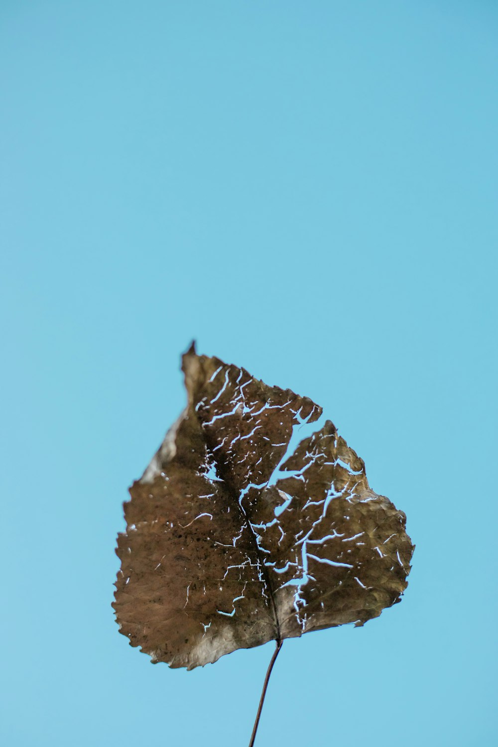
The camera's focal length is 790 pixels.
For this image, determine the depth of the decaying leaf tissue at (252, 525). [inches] Approximately 7.7 in
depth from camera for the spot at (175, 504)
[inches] Approximately 7.2 in
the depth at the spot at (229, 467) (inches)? Approximately 7.5 in
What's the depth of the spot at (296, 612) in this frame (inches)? Approximately 7.8 in
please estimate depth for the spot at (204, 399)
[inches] Approximately 7.0 in
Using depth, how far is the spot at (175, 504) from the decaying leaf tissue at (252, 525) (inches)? Approximately 0.9 in
